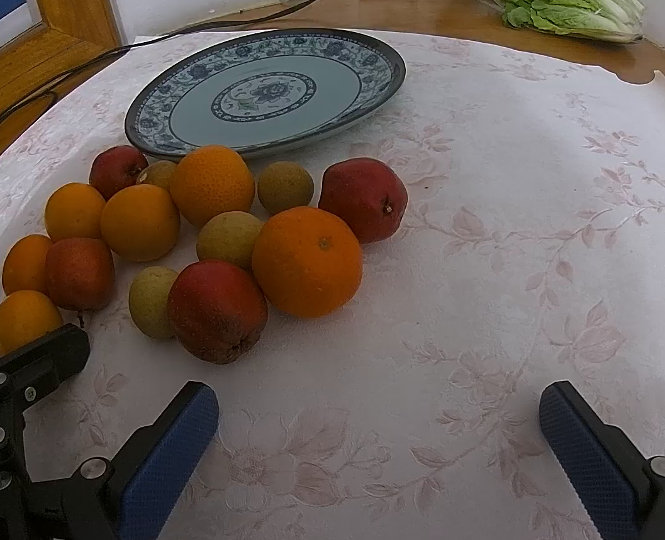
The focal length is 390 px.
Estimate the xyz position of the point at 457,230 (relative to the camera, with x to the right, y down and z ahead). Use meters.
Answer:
(0.050, -0.016, 0.150)

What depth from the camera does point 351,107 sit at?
0.20 metres

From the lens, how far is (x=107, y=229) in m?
0.14

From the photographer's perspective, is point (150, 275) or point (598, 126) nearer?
point (150, 275)

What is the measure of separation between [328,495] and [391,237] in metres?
0.10

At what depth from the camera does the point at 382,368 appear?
0.388 ft

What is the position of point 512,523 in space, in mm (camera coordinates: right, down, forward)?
(48, 72, 83)

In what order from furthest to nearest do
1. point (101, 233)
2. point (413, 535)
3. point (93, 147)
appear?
point (93, 147), point (101, 233), point (413, 535)

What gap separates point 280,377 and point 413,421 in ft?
0.14

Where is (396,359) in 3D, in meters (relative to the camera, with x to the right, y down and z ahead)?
(0.020, 0.029, 0.120)

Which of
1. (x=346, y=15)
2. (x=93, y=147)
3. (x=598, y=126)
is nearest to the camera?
(x=598, y=126)

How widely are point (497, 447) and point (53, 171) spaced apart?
30.0cm

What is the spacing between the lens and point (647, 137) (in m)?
0.18

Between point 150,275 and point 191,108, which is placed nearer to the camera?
point 150,275

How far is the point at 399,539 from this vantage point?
86 mm

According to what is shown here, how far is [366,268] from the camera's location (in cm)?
14.3

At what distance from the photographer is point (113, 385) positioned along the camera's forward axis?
12.1 cm

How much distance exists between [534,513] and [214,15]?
1.875 feet

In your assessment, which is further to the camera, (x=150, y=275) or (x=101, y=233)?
(x=101, y=233)

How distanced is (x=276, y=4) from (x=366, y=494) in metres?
0.54

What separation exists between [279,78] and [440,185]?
14.4 cm

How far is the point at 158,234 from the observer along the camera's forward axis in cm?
14.1

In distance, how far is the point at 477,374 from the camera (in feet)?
0.37
